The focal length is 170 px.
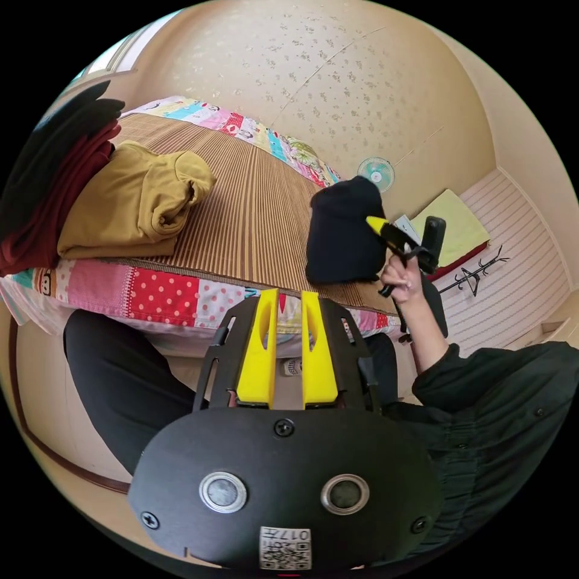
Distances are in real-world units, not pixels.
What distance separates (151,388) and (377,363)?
3.175 ft

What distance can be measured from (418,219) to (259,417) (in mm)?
4234

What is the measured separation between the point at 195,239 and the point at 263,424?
550 mm

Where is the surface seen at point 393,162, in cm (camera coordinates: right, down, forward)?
(165.4, -221.8, 198.7)

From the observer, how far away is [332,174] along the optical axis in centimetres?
197.8

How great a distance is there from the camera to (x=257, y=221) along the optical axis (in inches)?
26.18

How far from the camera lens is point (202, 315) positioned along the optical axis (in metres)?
0.425

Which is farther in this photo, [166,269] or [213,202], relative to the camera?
[213,202]

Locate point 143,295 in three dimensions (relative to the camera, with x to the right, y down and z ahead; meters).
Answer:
(-0.378, -0.004, 0.328)

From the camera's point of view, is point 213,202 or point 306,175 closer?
point 213,202

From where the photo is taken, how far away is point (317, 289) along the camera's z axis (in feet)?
2.243

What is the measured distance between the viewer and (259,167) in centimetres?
91.2

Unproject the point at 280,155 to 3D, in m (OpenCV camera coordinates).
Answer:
(-0.124, -1.295, 1.246)

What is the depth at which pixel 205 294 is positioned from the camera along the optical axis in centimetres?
42.6

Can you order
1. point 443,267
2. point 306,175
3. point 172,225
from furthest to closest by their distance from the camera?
point 443,267 → point 306,175 → point 172,225

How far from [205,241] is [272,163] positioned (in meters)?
1.018

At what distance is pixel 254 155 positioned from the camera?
959 mm

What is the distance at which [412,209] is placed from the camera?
9.263 feet

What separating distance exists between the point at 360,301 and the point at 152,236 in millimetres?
921

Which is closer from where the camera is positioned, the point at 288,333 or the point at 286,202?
the point at 288,333

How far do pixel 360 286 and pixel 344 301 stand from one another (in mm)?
237

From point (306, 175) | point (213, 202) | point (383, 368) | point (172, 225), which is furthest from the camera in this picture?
point (306, 175)

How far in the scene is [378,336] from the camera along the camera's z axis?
982mm
